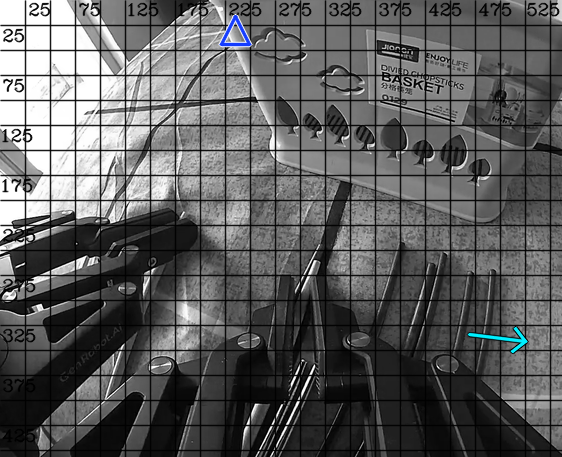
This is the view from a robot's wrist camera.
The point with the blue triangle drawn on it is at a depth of 9.1 centimetres.
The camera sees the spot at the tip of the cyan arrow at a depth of 8.1 centimetres.
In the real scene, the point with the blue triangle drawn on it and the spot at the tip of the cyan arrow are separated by 17.7 centimetres, point to point.
